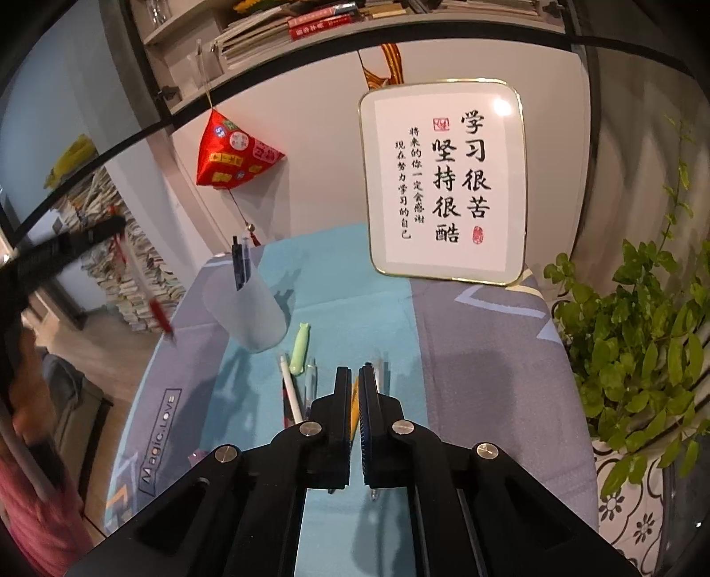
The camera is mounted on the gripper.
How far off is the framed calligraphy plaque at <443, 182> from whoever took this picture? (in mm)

272 millimetres

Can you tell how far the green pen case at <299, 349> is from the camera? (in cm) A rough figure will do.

30 centimetres

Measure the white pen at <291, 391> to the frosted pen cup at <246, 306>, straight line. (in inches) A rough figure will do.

4 inches

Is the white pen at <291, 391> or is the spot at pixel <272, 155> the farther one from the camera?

the spot at pixel <272, 155>

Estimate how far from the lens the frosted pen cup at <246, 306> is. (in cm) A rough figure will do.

27 centimetres

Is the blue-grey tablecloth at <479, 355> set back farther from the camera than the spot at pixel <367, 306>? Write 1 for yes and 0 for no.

0

